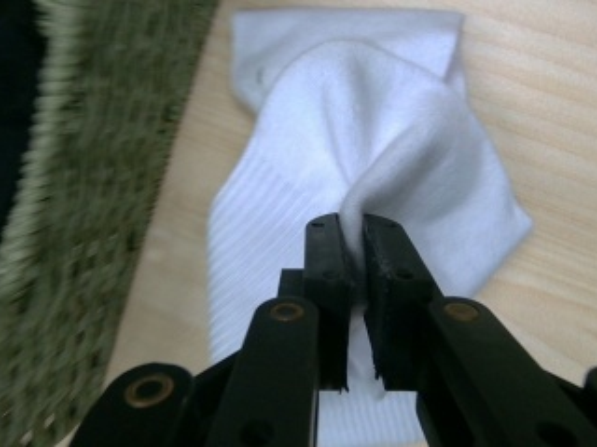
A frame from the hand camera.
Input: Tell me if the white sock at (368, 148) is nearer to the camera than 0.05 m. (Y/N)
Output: N
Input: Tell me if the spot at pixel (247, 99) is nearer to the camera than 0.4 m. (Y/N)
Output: Y
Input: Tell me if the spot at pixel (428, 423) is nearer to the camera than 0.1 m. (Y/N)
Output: Y
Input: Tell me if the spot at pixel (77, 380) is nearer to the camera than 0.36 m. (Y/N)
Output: Y
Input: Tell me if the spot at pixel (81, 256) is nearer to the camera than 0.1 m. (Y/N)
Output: N
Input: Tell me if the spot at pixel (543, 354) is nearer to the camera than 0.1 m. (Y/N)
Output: N
